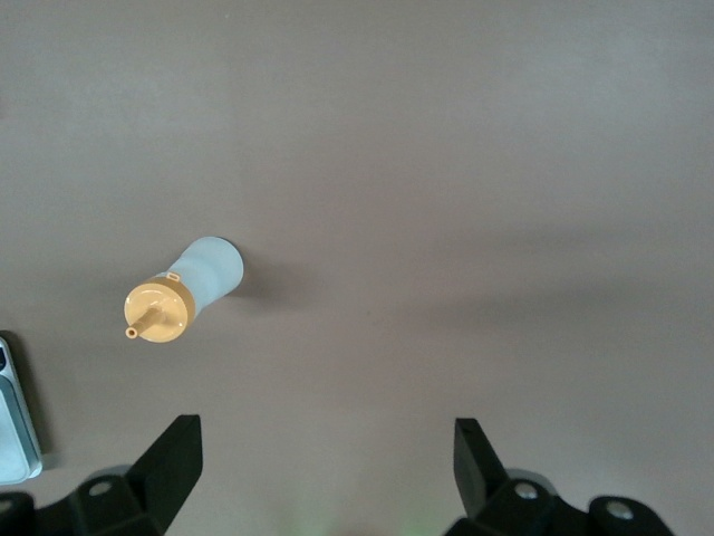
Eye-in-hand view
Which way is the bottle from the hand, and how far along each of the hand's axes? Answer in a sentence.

The bottle is 147 millimetres left, 10 millimetres up and 198 millimetres forward.

